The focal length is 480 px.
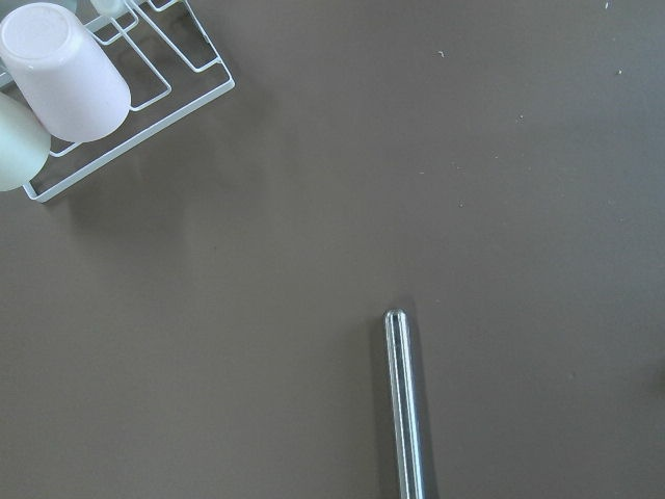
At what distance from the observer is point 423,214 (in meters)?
0.471

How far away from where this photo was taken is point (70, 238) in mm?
476

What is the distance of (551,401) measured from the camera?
449 millimetres

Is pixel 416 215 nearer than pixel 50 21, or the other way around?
pixel 50 21

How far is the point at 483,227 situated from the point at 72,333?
0.411 m

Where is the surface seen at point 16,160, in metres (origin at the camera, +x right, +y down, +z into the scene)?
(-0.249, -0.072, 0.379)

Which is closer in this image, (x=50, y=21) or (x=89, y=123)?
(x=50, y=21)

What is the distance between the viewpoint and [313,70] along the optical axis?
489mm

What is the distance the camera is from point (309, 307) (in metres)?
0.464

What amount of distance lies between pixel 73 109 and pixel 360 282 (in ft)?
0.918

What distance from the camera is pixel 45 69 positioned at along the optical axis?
330 millimetres

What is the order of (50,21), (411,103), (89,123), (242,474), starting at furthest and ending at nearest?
(411,103) → (242,474) → (89,123) → (50,21)

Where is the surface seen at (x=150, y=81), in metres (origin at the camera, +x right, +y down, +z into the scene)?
(-0.185, -0.173, 0.488)

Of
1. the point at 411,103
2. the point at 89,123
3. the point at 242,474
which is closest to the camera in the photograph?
the point at 89,123

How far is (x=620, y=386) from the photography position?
44.9 centimetres

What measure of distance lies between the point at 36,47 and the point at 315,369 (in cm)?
33.7

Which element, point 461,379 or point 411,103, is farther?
point 411,103

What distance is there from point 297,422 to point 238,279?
14.6 centimetres

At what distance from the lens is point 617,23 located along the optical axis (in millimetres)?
486

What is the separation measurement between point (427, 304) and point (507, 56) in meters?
0.262

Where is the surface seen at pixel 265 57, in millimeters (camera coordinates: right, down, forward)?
(-69, -198, 491)

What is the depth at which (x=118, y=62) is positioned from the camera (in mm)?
491

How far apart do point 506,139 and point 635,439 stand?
1.001 feet
